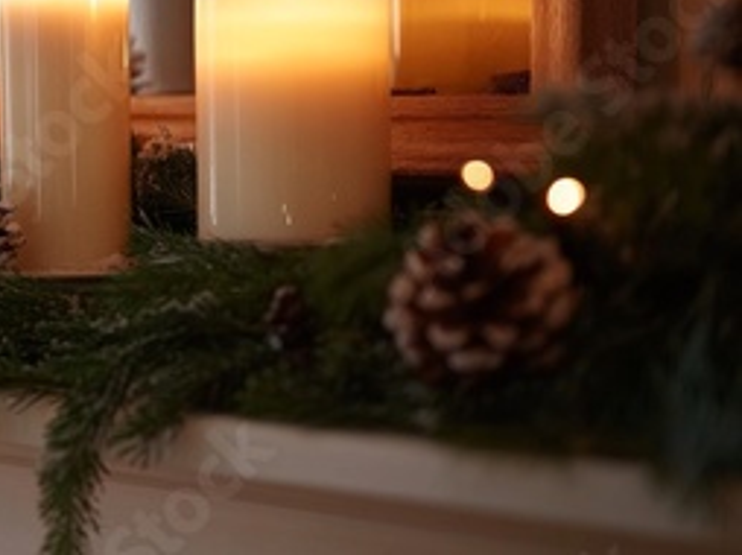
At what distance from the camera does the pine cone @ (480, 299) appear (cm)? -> Approximately 116.0 centimetres.
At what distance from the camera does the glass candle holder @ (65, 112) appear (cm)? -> Approximately 146.3 centimetres.
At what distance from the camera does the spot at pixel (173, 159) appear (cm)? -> Approximately 155.3 centimetres.
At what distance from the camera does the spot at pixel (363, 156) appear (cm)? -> Approximately 137.9 centimetres.
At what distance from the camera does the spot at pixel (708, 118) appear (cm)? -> Approximately 116.2 centimetres.
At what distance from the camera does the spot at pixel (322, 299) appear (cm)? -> Approximately 124.2 centimetres.
